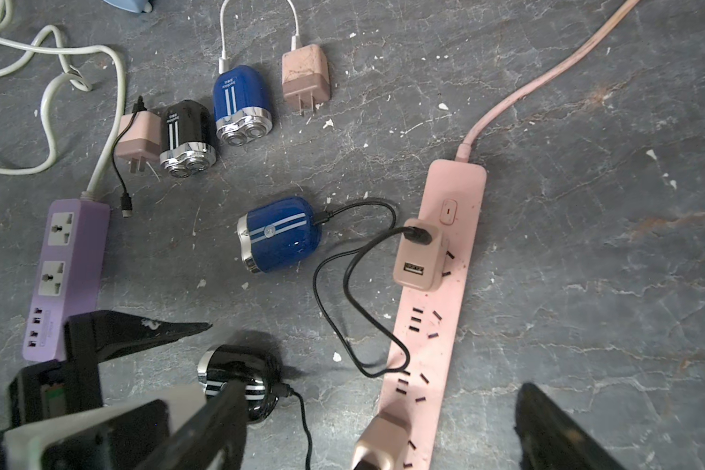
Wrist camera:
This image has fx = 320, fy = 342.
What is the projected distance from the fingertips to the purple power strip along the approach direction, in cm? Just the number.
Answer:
21
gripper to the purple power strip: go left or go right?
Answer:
left
